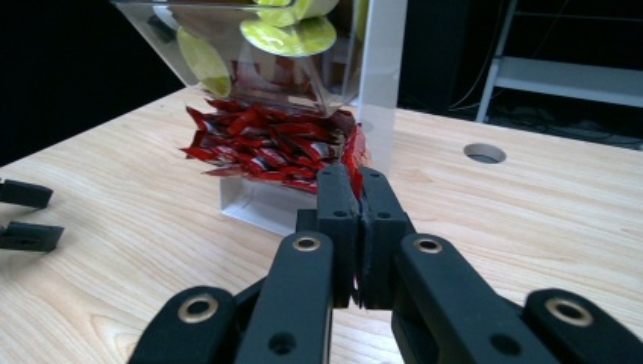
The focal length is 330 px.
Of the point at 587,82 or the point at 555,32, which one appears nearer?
the point at 587,82

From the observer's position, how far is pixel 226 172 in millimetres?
230

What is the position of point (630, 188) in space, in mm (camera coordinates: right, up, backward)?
(326, -7, -345)

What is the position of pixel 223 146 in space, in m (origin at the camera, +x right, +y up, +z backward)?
(-0.075, 0.027, -0.255)

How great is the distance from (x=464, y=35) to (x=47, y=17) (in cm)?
143.3

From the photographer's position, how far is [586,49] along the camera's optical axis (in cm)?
156.5

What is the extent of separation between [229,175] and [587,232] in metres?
0.318

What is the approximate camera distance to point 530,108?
191.1 cm

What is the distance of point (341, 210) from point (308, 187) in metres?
0.148

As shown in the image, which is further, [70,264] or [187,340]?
[70,264]

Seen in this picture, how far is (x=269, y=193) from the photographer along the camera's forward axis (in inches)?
13.78

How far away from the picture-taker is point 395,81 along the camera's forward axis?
0.968 feet

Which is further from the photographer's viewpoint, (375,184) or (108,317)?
(108,317)

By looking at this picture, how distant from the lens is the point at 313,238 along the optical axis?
0.244 feet

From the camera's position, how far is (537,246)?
28.6cm

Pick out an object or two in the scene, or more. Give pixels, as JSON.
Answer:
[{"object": "sachet", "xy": [354, 155]}]

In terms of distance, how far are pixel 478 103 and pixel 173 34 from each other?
6.390 feet

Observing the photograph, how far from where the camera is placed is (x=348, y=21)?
202 mm
